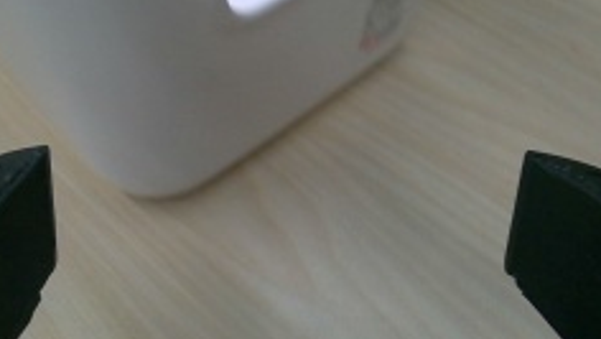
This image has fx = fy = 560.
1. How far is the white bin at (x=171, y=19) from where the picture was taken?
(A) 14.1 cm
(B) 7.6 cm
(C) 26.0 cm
(A)
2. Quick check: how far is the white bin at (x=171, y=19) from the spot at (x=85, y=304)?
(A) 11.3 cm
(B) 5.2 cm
(A)
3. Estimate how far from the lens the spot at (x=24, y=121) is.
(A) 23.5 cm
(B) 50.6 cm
(A)
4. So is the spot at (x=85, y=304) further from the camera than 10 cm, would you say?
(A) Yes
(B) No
(A)
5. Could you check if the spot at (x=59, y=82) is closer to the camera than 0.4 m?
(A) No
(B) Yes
(B)
